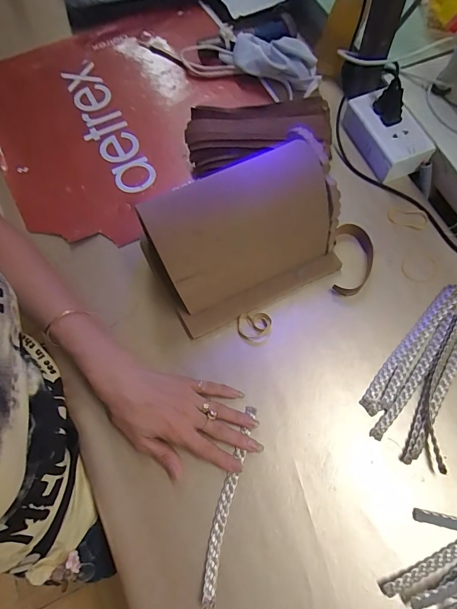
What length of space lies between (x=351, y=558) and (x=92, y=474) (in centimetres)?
28.2

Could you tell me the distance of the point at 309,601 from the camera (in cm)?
28.5

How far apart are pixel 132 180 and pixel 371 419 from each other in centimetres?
44.1

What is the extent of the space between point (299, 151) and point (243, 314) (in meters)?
0.184

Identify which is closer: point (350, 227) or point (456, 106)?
point (350, 227)

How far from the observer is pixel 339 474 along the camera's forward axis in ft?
1.098

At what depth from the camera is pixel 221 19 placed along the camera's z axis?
0.636 metres

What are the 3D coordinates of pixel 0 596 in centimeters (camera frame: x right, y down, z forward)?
(-64.3, 83.4, 93.7)

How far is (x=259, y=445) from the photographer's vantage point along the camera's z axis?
0.349 m

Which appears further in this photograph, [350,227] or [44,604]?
[44,604]

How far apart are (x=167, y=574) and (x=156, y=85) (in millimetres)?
671

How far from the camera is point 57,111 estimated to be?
1.931ft

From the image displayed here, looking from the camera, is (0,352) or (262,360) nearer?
(0,352)

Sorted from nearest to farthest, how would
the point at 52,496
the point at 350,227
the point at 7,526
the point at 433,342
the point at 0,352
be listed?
the point at 0,352 < the point at 7,526 < the point at 52,496 < the point at 433,342 < the point at 350,227

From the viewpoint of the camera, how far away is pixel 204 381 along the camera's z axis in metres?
0.379

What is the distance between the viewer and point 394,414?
356 mm

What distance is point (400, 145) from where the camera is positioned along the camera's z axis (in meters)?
0.476

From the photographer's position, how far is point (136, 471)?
359mm

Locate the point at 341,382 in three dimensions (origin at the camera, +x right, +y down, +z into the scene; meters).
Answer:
(0.131, 0.092, 0.379)

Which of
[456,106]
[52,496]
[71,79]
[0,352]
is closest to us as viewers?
[0,352]

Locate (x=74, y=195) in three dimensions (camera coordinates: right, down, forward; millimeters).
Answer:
(-205, -140, 516)

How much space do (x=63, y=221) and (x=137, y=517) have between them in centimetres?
37.9

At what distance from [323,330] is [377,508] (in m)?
0.202
